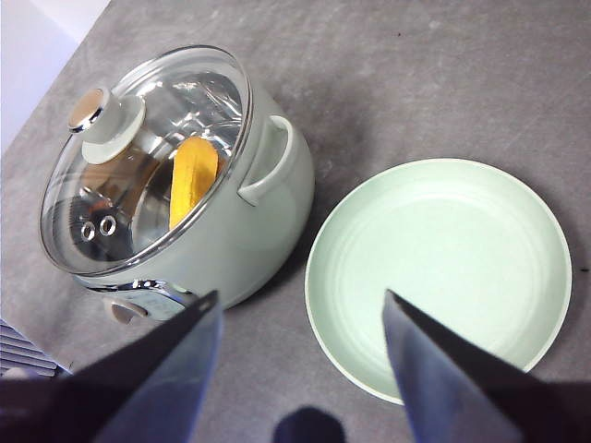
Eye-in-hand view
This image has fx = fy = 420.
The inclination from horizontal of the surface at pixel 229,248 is 86°.
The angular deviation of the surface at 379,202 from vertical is 56°.
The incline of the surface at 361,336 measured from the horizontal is 8°.
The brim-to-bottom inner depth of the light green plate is 2 centimeters.
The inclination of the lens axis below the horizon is 50°.
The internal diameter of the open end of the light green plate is 19 centimeters.
